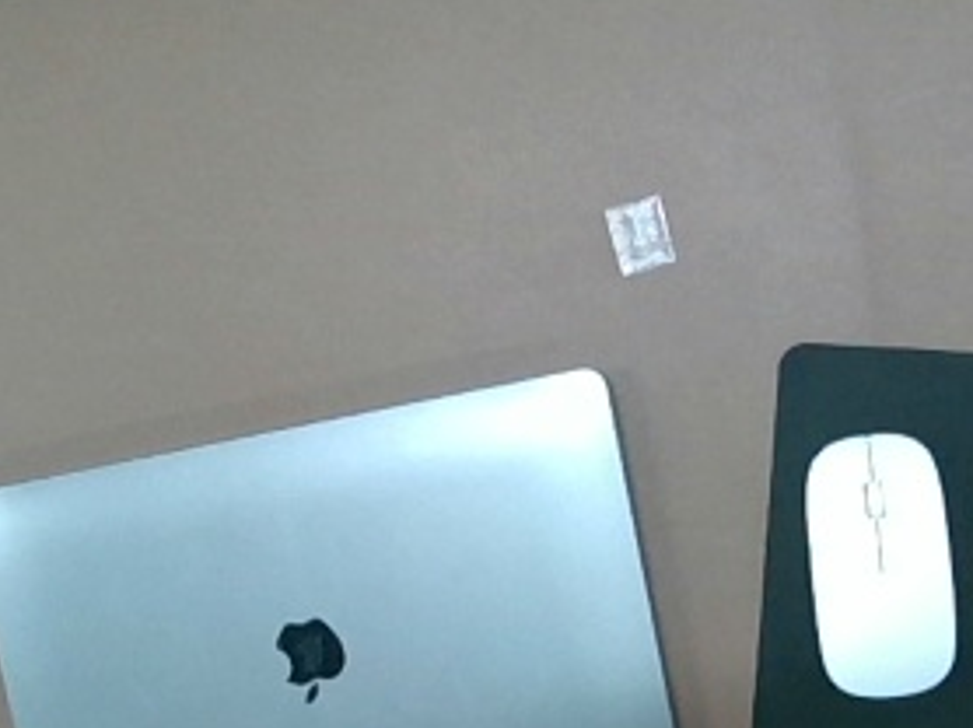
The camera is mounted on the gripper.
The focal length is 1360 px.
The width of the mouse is 59 mm.
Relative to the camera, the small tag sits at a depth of 578 mm.
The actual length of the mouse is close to 115 mm.
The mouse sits 573 mm from the camera.
